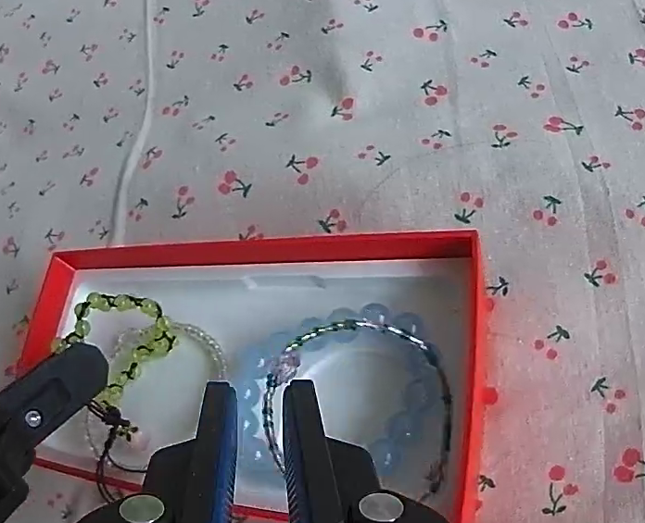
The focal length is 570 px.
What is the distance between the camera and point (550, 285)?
0.688ft

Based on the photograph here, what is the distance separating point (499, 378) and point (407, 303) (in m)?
0.051

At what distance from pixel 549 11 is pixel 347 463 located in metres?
0.269

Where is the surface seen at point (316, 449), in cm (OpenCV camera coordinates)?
(-0.1, 3.2, 9.5)

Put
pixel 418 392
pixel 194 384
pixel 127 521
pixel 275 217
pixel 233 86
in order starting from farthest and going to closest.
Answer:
pixel 233 86 → pixel 275 217 → pixel 194 384 → pixel 418 392 → pixel 127 521

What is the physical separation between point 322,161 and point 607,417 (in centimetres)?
16.2

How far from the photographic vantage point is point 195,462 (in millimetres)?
90

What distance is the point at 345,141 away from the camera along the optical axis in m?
0.261

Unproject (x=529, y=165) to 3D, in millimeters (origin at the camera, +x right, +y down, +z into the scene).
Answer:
(88, -40, 227)

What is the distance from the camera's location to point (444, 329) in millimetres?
176

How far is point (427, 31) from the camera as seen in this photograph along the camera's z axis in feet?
0.925

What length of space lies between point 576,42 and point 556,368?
16.9cm

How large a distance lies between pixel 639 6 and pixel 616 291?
0.549 feet

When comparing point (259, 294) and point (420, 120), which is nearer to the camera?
point (259, 294)

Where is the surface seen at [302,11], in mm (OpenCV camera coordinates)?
(-9, -143, 305)

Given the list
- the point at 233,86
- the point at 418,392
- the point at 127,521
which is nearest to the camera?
the point at 127,521

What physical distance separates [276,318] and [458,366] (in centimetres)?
6.8

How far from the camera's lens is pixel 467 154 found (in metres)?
0.239

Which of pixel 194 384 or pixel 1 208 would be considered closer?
pixel 194 384

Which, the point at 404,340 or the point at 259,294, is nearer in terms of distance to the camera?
the point at 404,340

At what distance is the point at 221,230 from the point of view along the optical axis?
0.861 ft

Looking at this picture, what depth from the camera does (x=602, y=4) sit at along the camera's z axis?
0.260m

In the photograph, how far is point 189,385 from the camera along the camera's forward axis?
20.4 cm
